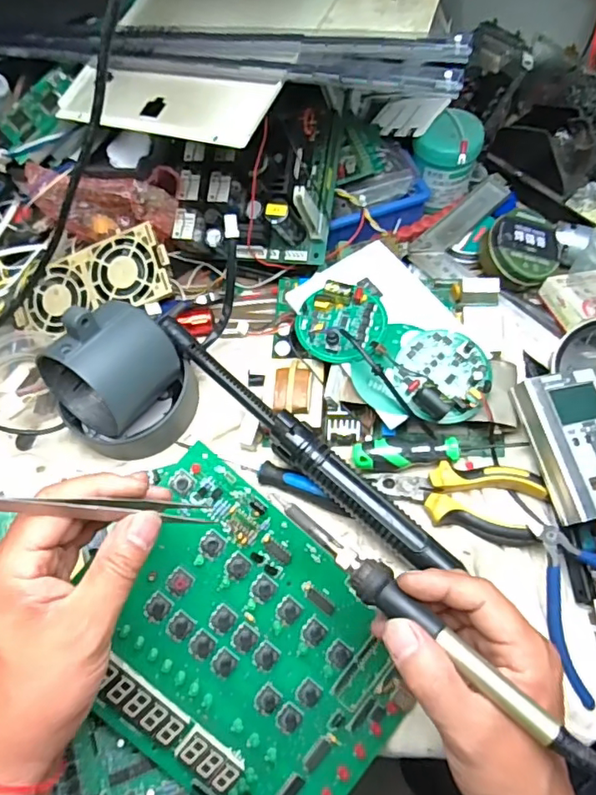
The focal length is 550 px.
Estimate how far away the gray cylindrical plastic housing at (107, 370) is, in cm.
42.6
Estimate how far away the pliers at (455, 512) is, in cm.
40.0
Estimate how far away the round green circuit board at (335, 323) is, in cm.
43.5
